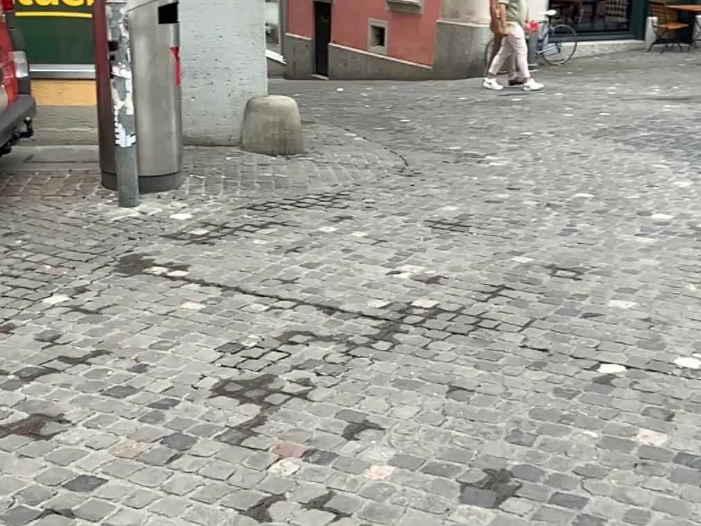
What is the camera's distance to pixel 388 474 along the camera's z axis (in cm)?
312

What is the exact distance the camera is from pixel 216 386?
12.4ft

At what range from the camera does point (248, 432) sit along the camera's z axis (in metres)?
3.41

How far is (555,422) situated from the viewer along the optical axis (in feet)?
11.3

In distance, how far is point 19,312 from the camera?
4.60 m

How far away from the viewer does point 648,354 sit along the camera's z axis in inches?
158
